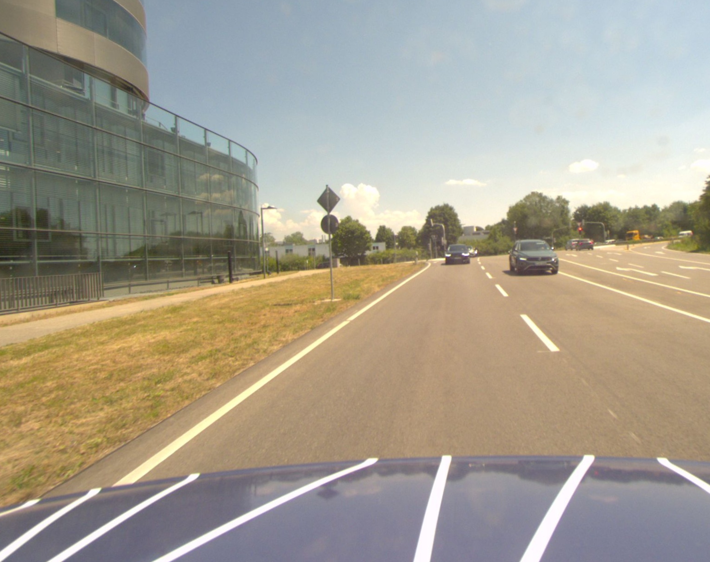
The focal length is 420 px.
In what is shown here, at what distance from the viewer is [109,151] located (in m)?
20.6

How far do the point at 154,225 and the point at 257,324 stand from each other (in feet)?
48.9

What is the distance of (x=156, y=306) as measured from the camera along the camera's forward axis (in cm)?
1700

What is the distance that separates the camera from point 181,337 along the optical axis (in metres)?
10.2

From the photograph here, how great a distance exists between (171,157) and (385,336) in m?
20.4

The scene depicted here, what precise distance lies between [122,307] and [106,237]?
162 inches

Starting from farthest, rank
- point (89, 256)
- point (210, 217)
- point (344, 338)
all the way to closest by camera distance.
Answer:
point (210, 217)
point (89, 256)
point (344, 338)

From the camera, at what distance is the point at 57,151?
18537 millimetres

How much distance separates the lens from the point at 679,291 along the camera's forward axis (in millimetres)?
10163

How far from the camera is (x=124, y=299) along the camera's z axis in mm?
19988

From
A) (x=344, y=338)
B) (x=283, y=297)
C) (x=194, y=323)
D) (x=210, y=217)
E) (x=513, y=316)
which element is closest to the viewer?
(x=344, y=338)

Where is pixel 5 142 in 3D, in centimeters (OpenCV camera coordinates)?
(-1173, -496, 1746)

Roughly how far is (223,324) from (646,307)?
10.1 metres

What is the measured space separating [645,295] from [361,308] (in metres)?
7.64

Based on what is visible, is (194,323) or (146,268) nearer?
(194,323)

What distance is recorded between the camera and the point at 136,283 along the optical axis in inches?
899

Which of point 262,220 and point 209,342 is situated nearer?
point 209,342

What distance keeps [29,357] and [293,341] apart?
5.47 metres

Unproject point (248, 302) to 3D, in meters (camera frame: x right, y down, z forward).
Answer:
(-3.28, 0.65, 15.30)

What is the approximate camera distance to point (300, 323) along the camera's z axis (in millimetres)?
10209

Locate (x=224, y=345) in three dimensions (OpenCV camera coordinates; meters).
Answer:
(-2.27, 1.17, 8.80)

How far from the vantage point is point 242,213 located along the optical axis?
105 feet

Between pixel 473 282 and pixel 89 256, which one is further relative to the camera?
pixel 89 256
